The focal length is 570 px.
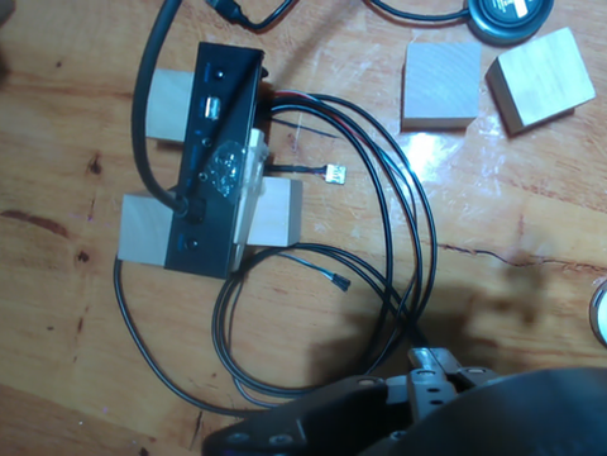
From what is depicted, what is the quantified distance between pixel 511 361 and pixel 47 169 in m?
0.40

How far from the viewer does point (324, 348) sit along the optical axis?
0.45m

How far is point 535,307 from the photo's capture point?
419 millimetres

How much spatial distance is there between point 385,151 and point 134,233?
0.19 m

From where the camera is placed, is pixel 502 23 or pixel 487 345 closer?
pixel 502 23

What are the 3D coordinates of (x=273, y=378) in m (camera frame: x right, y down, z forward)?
(-0.023, 0.118, 0.453)

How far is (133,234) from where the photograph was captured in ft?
1.34

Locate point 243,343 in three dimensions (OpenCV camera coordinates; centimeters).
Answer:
(-4.8, 9.2, 45.7)

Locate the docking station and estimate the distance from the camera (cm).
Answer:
(218,158), 36.9 cm

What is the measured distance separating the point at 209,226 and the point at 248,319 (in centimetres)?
11.3

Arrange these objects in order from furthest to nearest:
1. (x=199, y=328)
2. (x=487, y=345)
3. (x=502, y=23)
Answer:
(x=199, y=328)
(x=487, y=345)
(x=502, y=23)

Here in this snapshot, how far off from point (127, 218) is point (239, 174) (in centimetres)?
9.7

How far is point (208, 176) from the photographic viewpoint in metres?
0.37

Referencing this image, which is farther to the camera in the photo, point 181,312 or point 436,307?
point 181,312

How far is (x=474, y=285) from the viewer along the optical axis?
425 mm

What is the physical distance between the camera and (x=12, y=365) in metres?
0.49

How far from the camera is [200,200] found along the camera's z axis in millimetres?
369

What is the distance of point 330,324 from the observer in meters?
0.44
